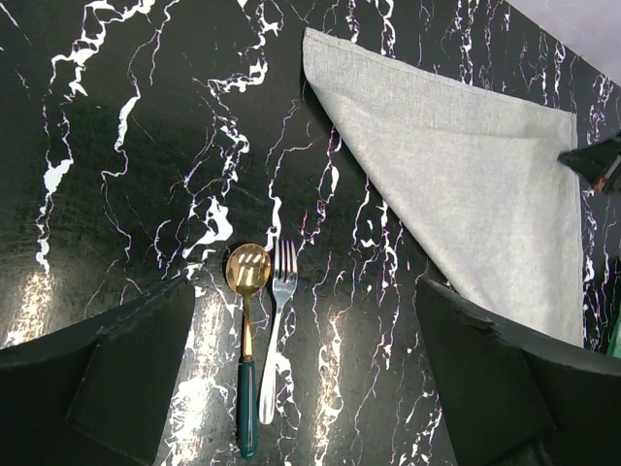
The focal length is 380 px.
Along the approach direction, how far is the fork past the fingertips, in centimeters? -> 12.8 centimetres
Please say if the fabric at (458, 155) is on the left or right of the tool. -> right
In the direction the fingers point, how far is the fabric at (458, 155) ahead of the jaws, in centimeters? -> 30.5 centimetres
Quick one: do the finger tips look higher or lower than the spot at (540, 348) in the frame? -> higher
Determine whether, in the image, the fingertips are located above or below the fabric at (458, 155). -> below
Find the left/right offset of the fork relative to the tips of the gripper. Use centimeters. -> left by 2.3 centimetres
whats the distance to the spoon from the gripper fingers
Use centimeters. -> 17.9 centimetres
